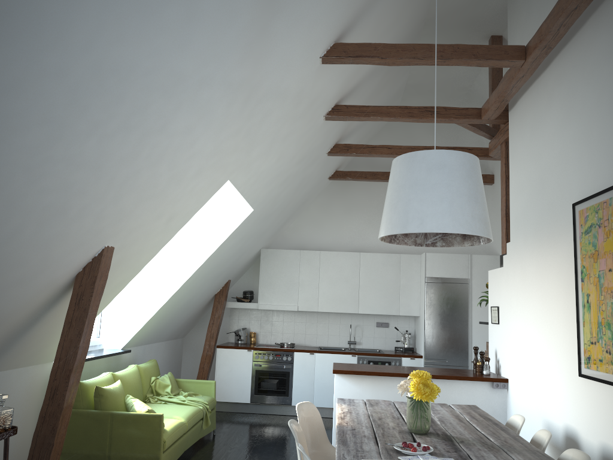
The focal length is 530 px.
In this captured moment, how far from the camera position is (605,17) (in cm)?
343

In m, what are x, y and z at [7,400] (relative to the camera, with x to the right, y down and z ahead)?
(-2.20, 1.25, 3.91)

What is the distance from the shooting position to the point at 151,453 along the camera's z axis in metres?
4.21

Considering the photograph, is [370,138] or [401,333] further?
[370,138]

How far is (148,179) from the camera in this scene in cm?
345

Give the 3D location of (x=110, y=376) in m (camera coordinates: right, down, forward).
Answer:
(-1.81, 1.35, 4.91)

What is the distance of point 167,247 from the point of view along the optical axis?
6.08 metres

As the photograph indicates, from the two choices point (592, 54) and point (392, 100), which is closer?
point (592, 54)

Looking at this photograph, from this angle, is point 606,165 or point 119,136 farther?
point 606,165

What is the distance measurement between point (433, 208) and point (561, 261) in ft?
5.06

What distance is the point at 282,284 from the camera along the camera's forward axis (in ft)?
26.1

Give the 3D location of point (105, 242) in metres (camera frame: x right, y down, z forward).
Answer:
(-1.38, 0.09, 3.64)

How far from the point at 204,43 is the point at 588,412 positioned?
3296mm

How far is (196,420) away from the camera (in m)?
5.25

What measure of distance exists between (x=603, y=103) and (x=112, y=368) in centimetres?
518

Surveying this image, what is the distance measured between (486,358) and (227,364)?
12.1 ft

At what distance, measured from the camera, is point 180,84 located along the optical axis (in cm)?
293

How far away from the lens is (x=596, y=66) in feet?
11.6

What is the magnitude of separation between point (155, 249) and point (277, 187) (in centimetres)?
204

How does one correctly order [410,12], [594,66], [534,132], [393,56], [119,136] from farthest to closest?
1. [410,12]
2. [534,132]
3. [393,56]
4. [594,66]
5. [119,136]

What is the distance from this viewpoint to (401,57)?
422 cm

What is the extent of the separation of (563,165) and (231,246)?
3.87 meters

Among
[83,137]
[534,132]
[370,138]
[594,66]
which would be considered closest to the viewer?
[83,137]
